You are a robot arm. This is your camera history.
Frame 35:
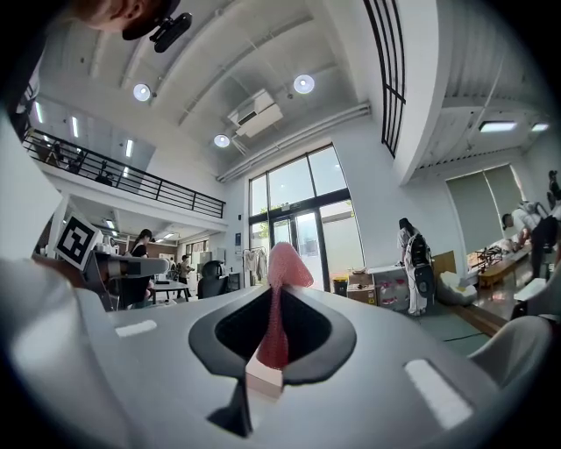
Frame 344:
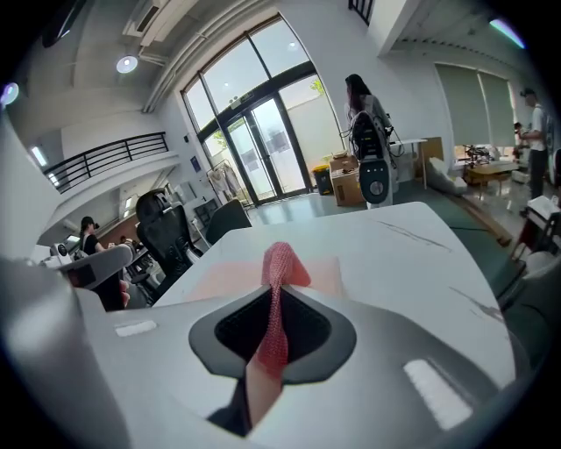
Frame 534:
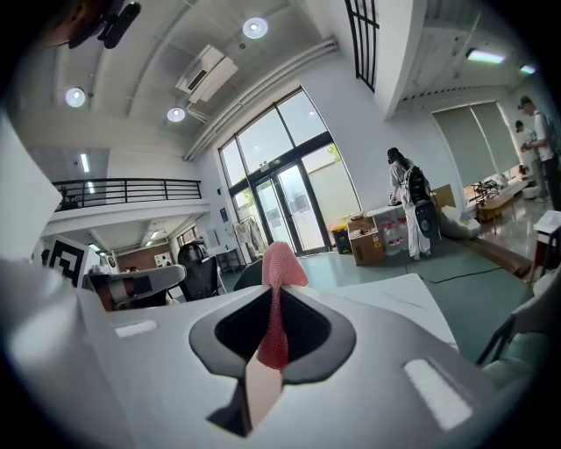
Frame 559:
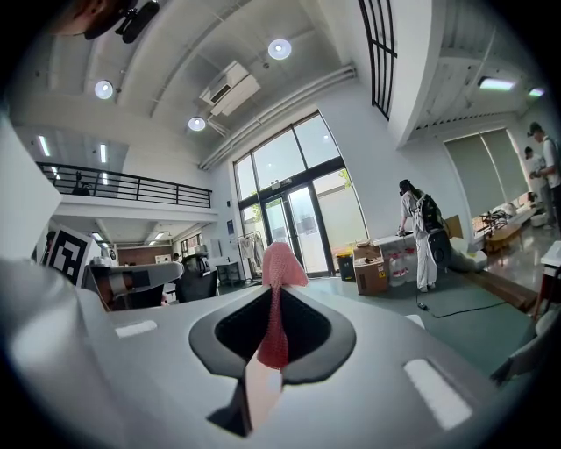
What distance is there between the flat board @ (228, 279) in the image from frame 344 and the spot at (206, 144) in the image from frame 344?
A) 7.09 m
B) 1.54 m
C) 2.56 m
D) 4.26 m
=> D
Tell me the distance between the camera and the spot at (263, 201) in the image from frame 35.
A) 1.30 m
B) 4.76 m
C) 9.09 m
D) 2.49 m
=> B
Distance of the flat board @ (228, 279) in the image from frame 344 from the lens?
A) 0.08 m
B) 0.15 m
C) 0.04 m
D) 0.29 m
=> D
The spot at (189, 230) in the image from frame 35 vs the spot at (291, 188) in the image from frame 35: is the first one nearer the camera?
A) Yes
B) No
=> B
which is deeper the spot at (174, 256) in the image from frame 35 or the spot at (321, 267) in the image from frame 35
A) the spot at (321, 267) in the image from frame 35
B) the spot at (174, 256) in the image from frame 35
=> B
